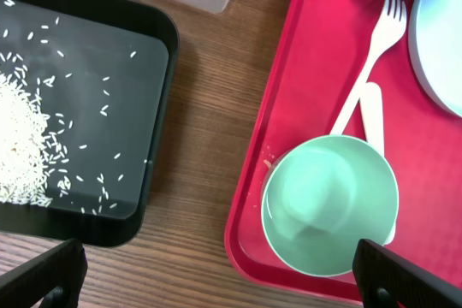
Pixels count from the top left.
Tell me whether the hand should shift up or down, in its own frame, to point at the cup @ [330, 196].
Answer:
down
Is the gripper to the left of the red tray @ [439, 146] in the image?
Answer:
yes
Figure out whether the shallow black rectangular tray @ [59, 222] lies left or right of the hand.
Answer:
left
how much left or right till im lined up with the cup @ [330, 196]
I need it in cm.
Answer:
right: 10.7 centimetres
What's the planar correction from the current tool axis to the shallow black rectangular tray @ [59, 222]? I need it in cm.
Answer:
left: 13.6 centimetres; down: 8.1 centimetres
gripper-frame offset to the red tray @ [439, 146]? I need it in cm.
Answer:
right: 22.9 centimetres; down: 4.8 centimetres; forward: 19.4 centimetres
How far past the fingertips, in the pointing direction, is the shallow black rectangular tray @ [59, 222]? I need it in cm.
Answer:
11.1 centimetres
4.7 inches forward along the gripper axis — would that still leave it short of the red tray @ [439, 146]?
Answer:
yes
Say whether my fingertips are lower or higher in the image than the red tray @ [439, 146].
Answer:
lower
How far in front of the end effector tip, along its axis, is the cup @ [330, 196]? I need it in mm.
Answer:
155 millimetres
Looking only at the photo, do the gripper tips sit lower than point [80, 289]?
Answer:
no
